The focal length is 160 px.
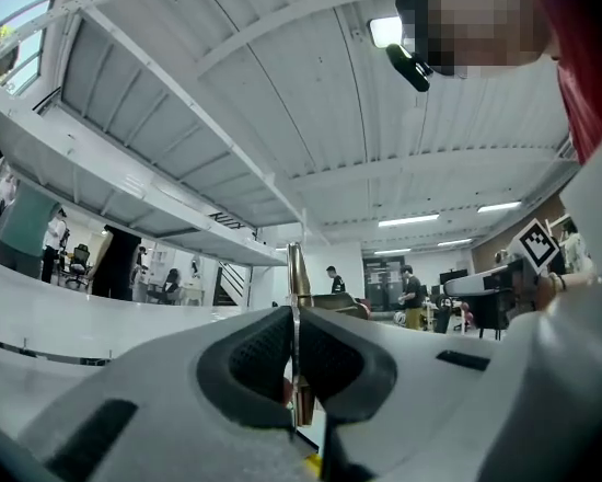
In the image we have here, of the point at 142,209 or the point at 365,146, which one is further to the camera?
the point at 365,146

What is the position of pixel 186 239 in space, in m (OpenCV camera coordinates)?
(-0.621, 0.001, 0.783)

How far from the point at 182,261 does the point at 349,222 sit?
466.8 centimetres

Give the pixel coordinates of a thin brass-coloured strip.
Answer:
[297,274]

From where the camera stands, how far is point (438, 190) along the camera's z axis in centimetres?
262.8

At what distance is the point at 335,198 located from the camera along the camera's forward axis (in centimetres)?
316.5

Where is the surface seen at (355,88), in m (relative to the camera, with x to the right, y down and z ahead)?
(0.545, -1.432, 1.160)

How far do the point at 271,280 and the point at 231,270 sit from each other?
3.927 m

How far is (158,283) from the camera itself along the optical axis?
12.791 feet

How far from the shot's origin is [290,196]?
8.972 feet

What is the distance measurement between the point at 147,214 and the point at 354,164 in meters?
2.457

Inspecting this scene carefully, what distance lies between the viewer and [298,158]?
7.015ft

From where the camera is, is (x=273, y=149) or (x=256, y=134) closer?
(x=256, y=134)

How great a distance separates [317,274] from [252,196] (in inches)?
175.41

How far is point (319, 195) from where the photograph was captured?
308.2 cm

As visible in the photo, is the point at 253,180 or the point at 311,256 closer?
the point at 253,180

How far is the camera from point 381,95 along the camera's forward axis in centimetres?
120.0

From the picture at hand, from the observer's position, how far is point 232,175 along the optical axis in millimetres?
932
